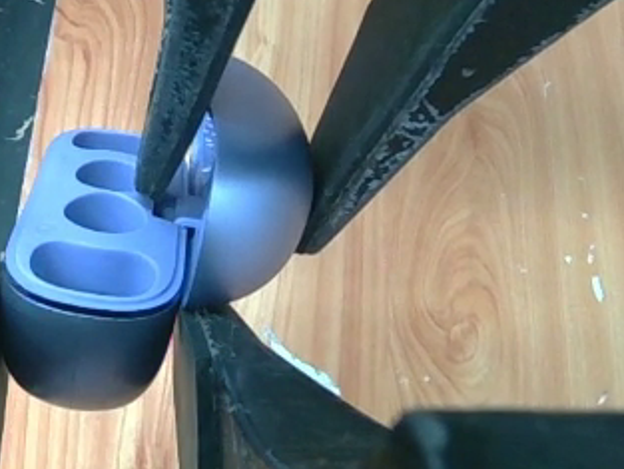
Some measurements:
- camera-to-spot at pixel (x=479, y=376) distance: 31.2 cm.
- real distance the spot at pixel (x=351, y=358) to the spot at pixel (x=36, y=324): 20.4 cm.
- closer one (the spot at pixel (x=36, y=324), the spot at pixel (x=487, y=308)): The spot at pixel (x=36, y=324).
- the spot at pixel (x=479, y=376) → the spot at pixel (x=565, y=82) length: 12.0 cm.
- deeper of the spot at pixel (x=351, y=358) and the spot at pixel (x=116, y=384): The spot at pixel (x=351, y=358).
